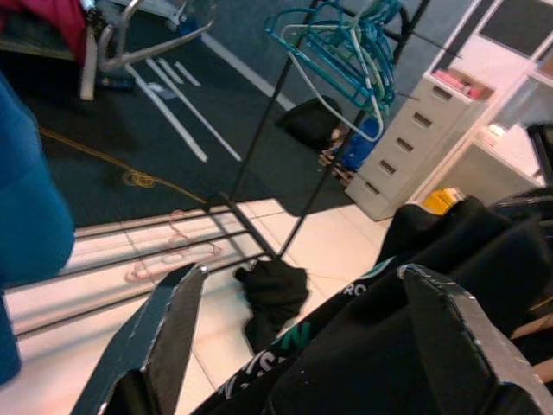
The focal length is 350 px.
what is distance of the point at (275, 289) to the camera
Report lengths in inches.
44.0in
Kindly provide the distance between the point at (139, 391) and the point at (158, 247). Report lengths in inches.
44.9in
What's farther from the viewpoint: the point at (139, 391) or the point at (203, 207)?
the point at (203, 207)
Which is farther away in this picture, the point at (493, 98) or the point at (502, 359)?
the point at (493, 98)
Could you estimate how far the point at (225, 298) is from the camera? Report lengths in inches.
44.0in
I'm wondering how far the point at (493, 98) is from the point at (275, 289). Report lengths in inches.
58.8in
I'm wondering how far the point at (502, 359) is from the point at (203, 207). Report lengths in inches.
54.0in
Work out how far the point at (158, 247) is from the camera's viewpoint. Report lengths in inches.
45.0in
